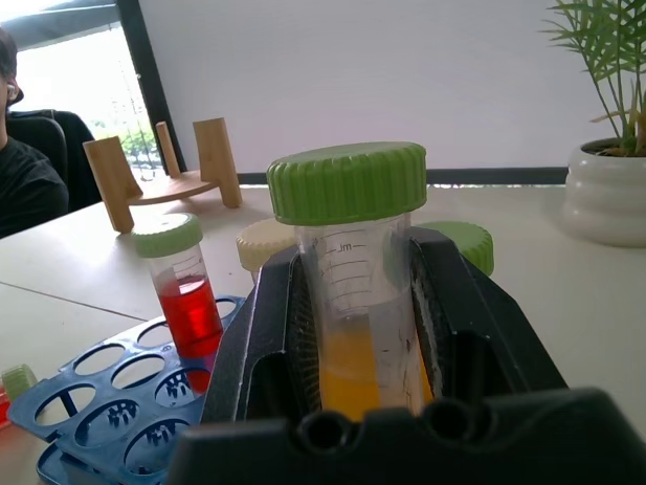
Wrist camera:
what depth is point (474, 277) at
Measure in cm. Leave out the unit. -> 7.8
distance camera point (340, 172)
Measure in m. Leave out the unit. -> 0.077
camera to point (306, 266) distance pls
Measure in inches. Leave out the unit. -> 3.7
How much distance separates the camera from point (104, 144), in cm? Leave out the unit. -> 60.1
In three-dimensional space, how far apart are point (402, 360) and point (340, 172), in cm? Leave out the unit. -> 4.9
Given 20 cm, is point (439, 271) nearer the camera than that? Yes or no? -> yes
